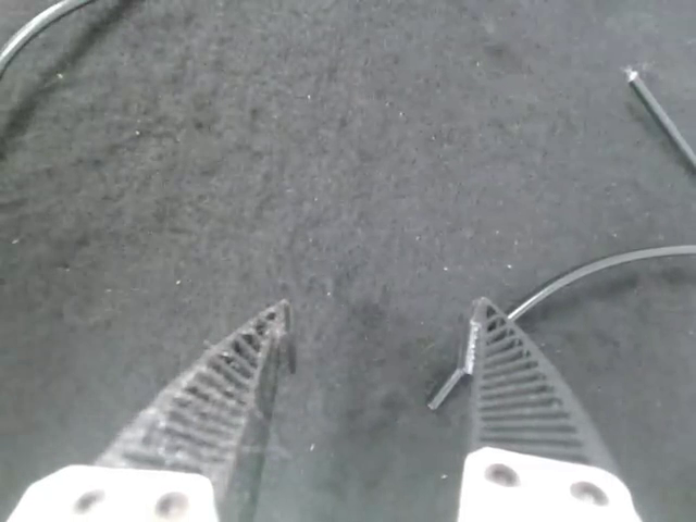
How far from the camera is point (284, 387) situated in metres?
0.147

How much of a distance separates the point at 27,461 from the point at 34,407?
0.015 meters

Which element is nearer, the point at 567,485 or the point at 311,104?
the point at 567,485

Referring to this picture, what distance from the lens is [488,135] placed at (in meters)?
0.167

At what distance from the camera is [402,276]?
155 mm

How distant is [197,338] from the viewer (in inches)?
5.88

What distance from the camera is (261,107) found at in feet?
0.545

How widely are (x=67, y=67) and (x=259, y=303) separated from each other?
4.10 inches

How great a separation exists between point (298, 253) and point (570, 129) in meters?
0.101

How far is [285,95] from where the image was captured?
0.167 meters

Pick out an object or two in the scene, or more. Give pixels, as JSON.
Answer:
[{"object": "thin cable", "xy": [588, 268]}]

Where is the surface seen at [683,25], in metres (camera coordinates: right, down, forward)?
(0.125, -0.084, 0.180)

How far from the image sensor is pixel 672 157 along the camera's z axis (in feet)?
0.550

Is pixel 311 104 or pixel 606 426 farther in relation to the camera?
pixel 311 104

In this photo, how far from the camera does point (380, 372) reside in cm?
14.8

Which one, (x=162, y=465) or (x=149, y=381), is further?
(x=149, y=381)

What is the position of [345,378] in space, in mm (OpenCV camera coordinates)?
(1, 37, 148)

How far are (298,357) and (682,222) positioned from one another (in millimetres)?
132
